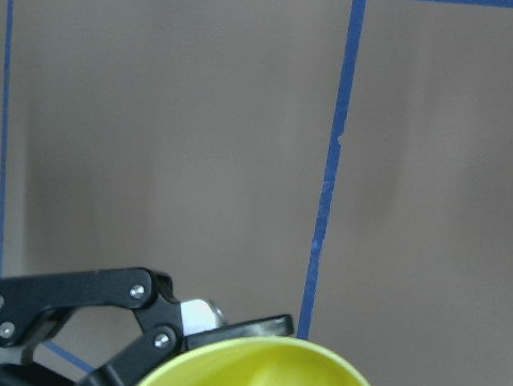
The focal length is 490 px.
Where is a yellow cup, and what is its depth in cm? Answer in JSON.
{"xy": [245, 375], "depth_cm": 19.1}
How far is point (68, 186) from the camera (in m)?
0.50
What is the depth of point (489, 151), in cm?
30.5
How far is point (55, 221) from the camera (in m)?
0.51
